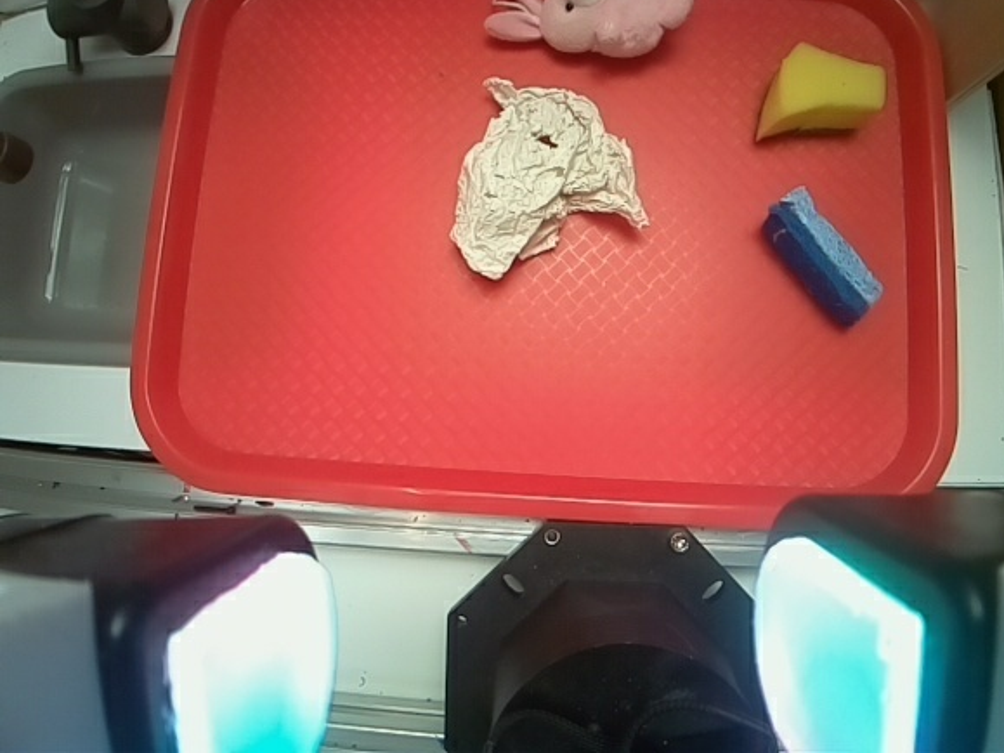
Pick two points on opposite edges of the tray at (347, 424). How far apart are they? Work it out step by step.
True size ≈ 40.0 cm
Edge pixels: (153, 208), (950, 248)
Apparent size = √((950 − 153)² + (248 − 208)²) = 798 px
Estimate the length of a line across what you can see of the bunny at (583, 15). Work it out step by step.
True size ≈ 10.4 cm
Edge pixels: (485, 25), (693, 6)
Apparent size = √((693 − 485)² + (25 − 6)²) = 209 px
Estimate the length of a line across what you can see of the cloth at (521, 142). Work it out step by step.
True size ≈ 8.8 cm
Edge pixels: (499, 79), (557, 240)
Apparent size = √((557 − 499)² + (240 − 79)²) = 171 px
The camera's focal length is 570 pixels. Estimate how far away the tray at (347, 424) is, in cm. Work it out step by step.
Depth = focal length × true size / apparent size = 570 × 40.0 / 798 = 28.6 cm
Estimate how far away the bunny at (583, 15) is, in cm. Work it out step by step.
Depth = focal length × true size / apparent size = 570 × 10.4 / 209 = 28.4 cm
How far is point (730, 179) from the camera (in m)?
0.289
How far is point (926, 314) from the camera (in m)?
0.274
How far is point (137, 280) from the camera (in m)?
0.291
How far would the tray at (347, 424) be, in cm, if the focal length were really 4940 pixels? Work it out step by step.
Depth = focal length × true size / apparent size = 4940 × 40.0 / 798 = 247.6 cm
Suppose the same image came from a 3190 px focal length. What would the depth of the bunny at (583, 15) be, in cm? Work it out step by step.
Depth = focal length × true size / apparent size = 3190 × 10.4 / 209 = 158.7 cm
